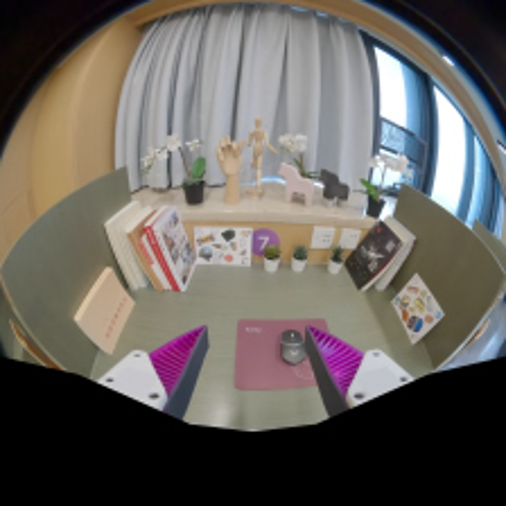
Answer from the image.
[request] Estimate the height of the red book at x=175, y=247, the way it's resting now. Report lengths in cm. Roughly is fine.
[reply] It's 24 cm tall.
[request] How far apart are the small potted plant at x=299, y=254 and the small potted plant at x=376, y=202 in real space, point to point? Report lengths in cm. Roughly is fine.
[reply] Around 39 cm.
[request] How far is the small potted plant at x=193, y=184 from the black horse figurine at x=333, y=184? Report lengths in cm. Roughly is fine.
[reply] Estimated: 53 cm.
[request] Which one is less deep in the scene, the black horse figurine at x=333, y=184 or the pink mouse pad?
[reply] The pink mouse pad.
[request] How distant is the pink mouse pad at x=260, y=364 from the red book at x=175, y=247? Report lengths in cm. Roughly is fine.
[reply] Around 43 cm, point to point.
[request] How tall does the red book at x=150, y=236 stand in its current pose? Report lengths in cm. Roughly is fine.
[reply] I'd say 24 cm.
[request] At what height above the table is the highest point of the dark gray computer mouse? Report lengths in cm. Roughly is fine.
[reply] It reaches 4 cm.
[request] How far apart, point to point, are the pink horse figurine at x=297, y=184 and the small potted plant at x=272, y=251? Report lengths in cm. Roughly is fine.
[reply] I'd say 27 cm.
